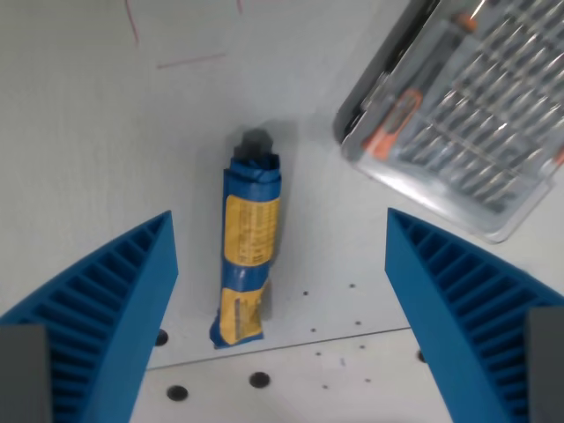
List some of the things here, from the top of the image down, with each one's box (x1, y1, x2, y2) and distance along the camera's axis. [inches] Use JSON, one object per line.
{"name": "clear plastic case", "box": [342, 0, 564, 242], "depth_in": 13.1}
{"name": "blue and yellow tube", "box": [210, 153, 281, 348], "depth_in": 13.0}

